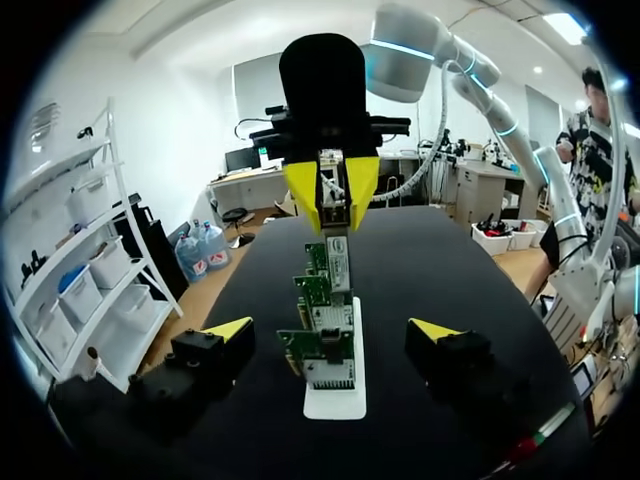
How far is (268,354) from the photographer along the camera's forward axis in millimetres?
297

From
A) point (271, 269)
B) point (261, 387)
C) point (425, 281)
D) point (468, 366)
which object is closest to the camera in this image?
point (468, 366)

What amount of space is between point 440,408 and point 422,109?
329.8 cm

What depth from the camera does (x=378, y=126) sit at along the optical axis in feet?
0.499

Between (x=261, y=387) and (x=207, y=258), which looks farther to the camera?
(x=207, y=258)

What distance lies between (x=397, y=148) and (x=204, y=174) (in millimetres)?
2726

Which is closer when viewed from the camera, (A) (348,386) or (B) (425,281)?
(A) (348,386)

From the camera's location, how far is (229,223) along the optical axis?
2.846 meters

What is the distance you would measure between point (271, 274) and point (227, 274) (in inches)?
61.49

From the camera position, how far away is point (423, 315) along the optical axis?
33.1cm

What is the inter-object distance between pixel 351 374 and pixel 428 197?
2826mm

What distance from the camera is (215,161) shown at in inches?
103.39

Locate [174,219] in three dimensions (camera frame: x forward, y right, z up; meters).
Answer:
(1.878, -1.737, 0.277)

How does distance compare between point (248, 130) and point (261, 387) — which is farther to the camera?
point (248, 130)

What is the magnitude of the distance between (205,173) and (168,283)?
5.487 ft

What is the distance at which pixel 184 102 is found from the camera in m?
1.759

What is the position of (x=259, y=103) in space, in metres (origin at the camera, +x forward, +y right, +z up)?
(2.523, -1.056, 2.119)

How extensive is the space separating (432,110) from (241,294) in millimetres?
3262

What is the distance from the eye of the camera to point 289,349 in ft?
0.550

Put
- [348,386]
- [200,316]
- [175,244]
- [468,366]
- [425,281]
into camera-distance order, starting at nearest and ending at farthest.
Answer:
1. [468,366]
2. [348,386]
3. [425,281]
4. [200,316]
5. [175,244]

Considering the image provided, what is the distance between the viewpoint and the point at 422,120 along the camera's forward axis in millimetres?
2446

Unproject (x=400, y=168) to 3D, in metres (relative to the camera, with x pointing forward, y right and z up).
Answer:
(2.544, 0.934, 1.001)

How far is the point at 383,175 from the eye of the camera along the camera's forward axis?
215.9 cm
